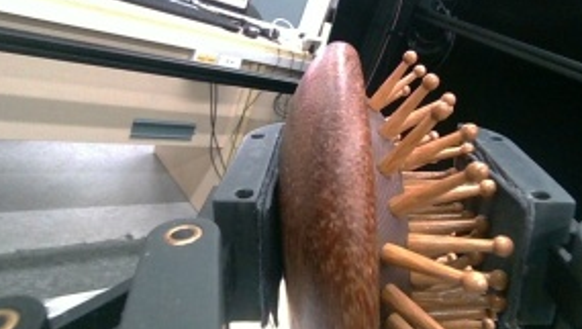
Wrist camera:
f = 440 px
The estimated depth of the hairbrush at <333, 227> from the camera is 7.2 centimetres.
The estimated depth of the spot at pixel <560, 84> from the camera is 108.0 centimetres.
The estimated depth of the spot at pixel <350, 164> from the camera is 7.5 centimetres.
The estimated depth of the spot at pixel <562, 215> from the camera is 7.4 centimetres.
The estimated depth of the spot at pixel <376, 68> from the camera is 137.1 centimetres.
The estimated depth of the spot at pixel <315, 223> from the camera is 7.4 centimetres.
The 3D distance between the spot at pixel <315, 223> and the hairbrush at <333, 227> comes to 0.4 centimetres.
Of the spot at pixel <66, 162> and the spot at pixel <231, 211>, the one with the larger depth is the spot at pixel <66, 162>.
